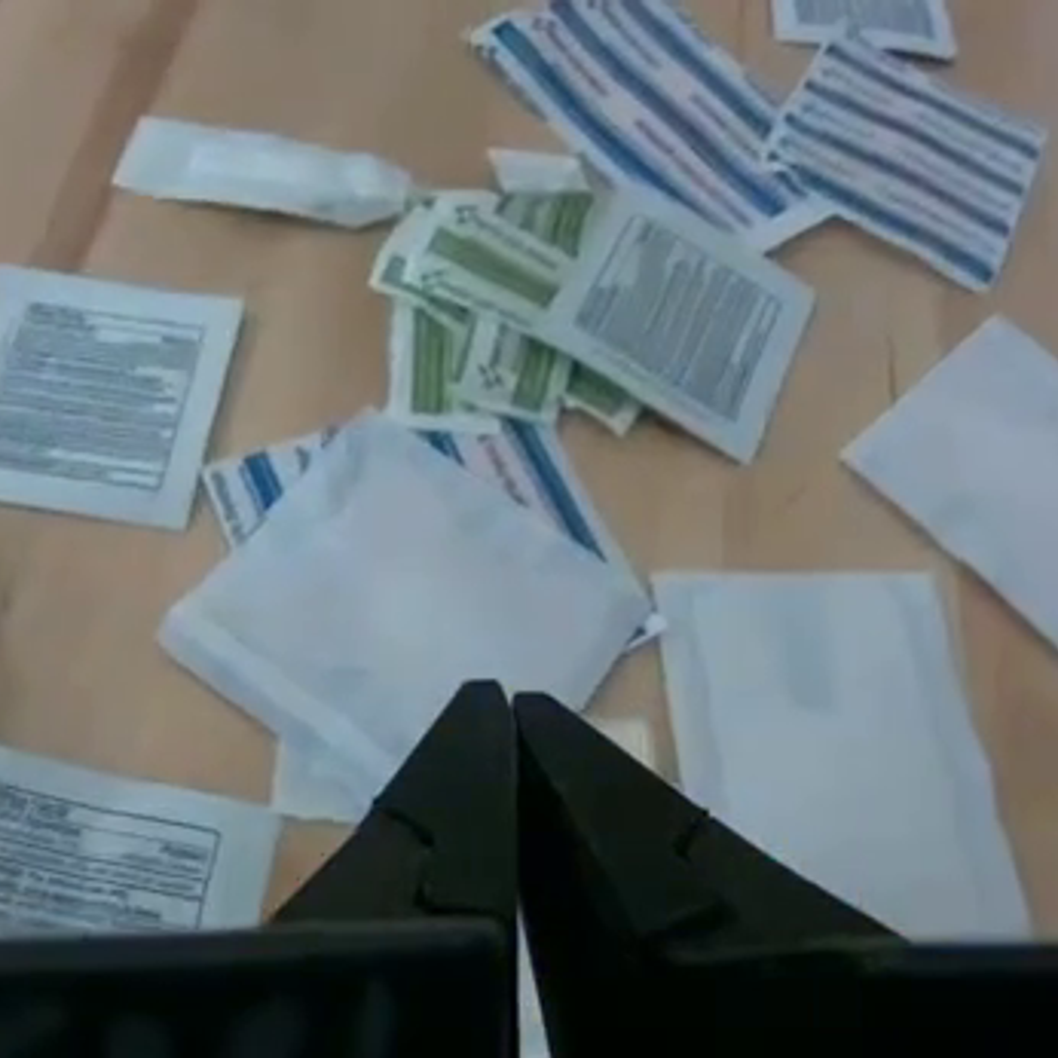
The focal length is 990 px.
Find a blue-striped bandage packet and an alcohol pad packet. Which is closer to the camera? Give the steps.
Blue-striped bandage packet: at (906, 151), depth ≈ 23.2 cm
Alcohol pad packet: at (1038, 478), depth ≈ 19.6 cm
Comparison: 19.6 < 23.2
Answer: alcohol pad packet
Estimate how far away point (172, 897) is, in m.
0.146
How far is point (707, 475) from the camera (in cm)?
18.8
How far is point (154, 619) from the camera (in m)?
0.165
